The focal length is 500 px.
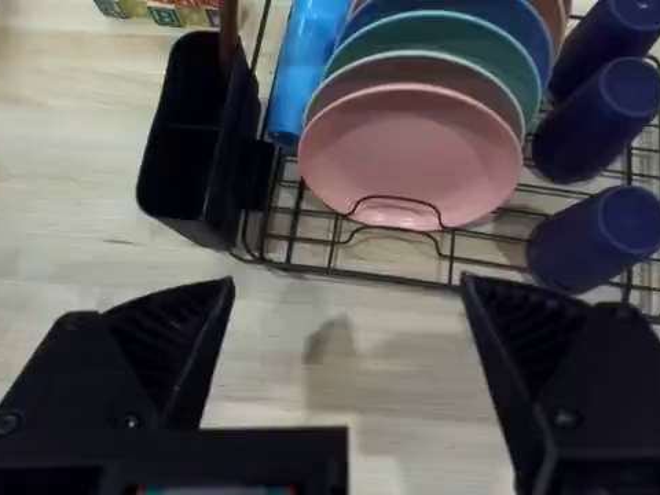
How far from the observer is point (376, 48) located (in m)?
0.362

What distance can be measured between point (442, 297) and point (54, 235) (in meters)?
0.372

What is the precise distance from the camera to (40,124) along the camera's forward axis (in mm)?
517

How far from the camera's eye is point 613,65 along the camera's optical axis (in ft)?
1.235

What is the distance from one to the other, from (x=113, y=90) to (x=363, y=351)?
0.369 metres

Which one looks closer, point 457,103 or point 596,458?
point 596,458

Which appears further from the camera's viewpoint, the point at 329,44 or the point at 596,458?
the point at 329,44

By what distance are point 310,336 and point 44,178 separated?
30.7 cm

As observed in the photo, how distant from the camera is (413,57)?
332mm

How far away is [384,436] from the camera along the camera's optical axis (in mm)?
433

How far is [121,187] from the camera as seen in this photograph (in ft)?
1.631

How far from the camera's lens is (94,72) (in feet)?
1.739

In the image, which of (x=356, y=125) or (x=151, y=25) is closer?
(x=356, y=125)

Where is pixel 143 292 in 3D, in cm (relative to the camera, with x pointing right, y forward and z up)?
(-17.3, 47.1, -4.1)

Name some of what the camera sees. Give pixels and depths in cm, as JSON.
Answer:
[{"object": "rack", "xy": [446, 235], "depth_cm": 47.6}]

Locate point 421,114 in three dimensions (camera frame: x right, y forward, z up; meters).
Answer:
(0.067, 0.368, 0.098)

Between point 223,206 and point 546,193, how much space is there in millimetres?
309

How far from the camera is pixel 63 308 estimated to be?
469mm
